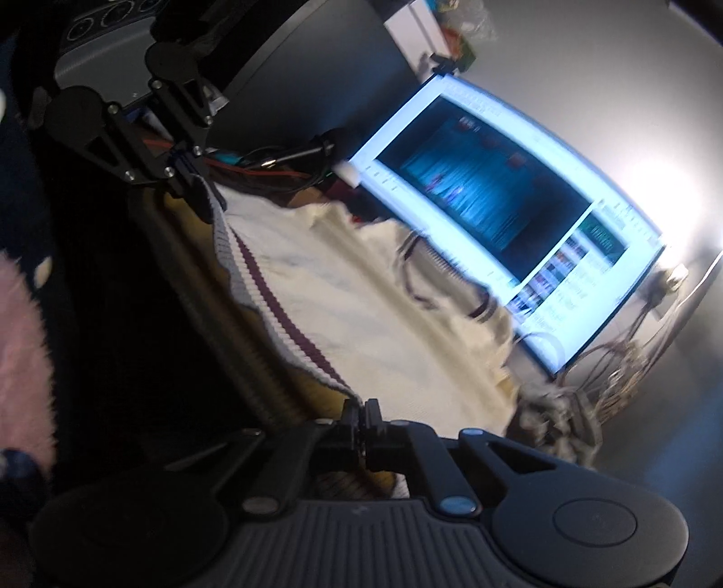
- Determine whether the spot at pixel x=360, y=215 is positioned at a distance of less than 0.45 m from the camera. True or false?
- False
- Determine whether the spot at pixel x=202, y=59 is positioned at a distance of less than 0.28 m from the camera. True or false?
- False
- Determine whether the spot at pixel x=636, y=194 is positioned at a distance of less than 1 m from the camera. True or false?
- True
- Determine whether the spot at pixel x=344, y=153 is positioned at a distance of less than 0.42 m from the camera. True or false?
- False
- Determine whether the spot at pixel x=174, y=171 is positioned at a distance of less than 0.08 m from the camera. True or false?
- False
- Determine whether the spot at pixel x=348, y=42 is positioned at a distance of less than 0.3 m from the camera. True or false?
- False
